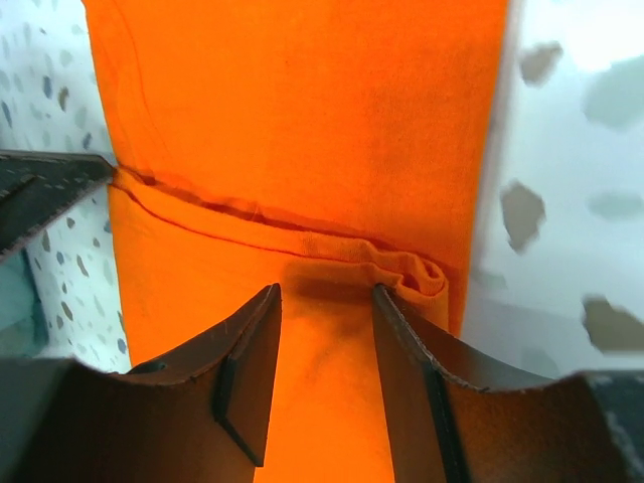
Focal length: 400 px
how far behind point (555, 214), depth-wise, is point (333, 174)? (in inches) Leave out the unit. 1.2
